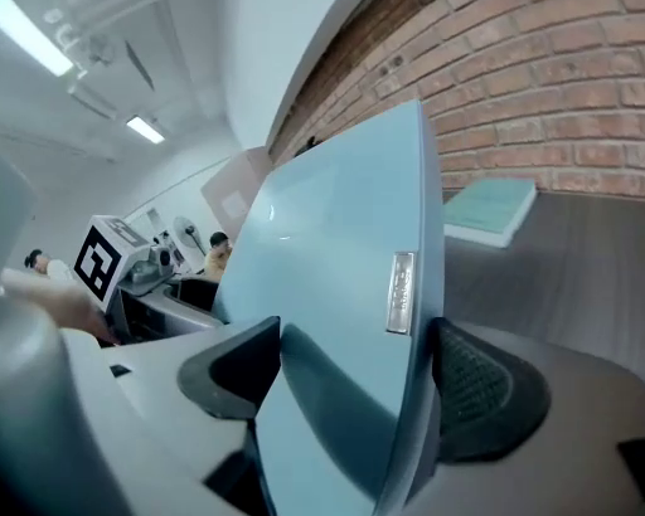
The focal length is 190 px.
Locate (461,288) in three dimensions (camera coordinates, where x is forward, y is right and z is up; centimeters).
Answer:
(23.4, 20.0, -5.2)

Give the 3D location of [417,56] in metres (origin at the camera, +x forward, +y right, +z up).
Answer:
(0.308, 0.245, 0.561)

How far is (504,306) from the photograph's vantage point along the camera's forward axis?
0.574ft

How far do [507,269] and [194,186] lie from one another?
5197 millimetres

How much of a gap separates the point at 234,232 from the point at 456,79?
2.393 feet

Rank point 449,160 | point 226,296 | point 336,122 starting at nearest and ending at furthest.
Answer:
point 226,296 → point 449,160 → point 336,122

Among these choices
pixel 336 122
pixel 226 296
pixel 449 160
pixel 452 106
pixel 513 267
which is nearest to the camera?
pixel 226 296

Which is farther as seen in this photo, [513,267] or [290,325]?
[513,267]

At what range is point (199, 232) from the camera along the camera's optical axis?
424.6 centimetres

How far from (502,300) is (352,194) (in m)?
0.248

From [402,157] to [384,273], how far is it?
64mm

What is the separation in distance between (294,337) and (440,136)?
2.086ft

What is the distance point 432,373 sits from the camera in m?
0.068

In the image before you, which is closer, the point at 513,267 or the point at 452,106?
the point at 513,267

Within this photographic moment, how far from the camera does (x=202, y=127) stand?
349.3cm

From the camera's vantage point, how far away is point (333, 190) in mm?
109

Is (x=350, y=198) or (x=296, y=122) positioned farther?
(x=296, y=122)

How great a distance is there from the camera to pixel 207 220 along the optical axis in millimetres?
4230

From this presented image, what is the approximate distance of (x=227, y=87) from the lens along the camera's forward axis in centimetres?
198.9

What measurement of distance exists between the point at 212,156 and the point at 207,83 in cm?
178.7

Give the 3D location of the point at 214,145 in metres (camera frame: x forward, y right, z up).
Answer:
(3.746, -2.594, 2.486)

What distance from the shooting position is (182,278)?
21.6cm

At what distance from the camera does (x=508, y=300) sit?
0.177 metres
